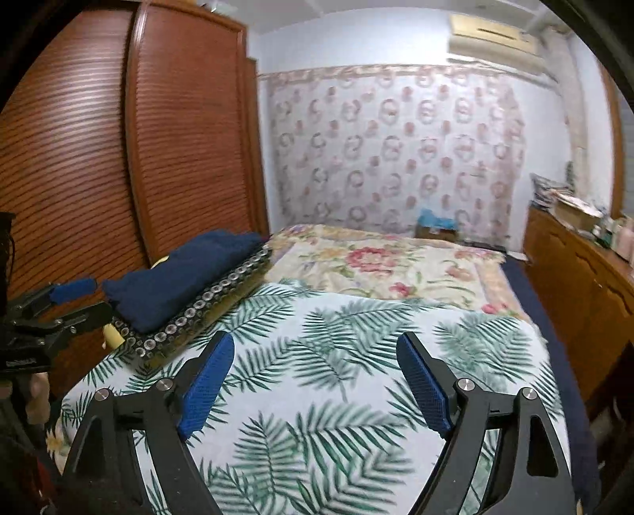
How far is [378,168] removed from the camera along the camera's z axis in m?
1.902

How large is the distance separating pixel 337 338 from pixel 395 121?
1984 mm

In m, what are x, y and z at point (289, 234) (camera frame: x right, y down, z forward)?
(-0.160, -0.217, 1.451)

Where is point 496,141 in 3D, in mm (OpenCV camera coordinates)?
(1474, -1058, 1385)

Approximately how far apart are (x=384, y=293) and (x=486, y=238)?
153.9 centimetres

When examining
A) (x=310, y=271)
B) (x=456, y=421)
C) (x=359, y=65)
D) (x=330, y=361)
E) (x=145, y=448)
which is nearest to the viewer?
(x=456, y=421)

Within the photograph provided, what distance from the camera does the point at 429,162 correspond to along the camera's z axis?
1.723 metres

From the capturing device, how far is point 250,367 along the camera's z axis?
28.9 centimetres

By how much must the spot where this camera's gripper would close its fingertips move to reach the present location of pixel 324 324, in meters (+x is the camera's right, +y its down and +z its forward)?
(0.012, 0.044, 0.232)

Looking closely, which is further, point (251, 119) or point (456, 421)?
point (251, 119)

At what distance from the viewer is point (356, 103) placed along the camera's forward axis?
1.710m

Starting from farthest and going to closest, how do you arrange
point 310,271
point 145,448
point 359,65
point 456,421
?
point 359,65, point 310,271, point 145,448, point 456,421

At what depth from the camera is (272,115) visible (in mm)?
1999

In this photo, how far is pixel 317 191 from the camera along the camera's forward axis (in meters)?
2.189

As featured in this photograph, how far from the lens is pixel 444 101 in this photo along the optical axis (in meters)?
1.433

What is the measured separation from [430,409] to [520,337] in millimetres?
349

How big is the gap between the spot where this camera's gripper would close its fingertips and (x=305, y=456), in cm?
15.4

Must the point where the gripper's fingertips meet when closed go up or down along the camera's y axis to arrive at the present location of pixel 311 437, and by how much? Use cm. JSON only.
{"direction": "down", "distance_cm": 13.2}

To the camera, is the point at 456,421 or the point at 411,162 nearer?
the point at 456,421

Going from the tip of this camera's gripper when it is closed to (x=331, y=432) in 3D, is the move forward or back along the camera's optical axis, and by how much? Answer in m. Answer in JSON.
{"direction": "forward", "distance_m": 0.081}

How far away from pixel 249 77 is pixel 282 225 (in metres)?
1.575

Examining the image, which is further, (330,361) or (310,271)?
(310,271)

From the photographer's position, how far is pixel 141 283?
31.1cm

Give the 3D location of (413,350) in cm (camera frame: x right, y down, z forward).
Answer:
(4.4, 3.6, 10.0)

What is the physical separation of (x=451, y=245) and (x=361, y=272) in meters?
0.653

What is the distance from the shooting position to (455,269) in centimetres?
103.3

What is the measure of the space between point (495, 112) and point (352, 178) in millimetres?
1463
